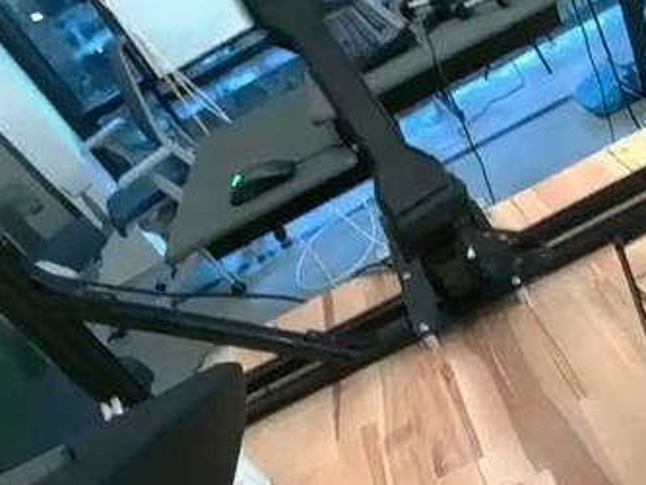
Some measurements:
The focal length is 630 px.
Kindly provide the distance between the surface at (307, 340) and the surface at (4, 311). No need to be exact.
Answer:
0.3 m
Determine whether the surface at (631, 68) or the surface at (515, 237) is closer to the camera.
Answer:
The surface at (515, 237)
Guess how far the surface at (152, 88) is from the lens. No need to be exact.
Answer:
3.2 m
Does the surface at (293, 235) appear closer to the camera than the surface at (4, 311) in this picture? (yes/no)
Answer:
No
I need to know if the surface at (84, 123) is closer than 7 m to the camera. (yes/no)
Answer:
Yes
distance camera the surface at (307, 340)
No need to be exact.
Answer:
0.7 m
For the log: distance between the surface at (631, 68) and the surface at (152, 88)? No need to be exact.
Answer:
2.2 m
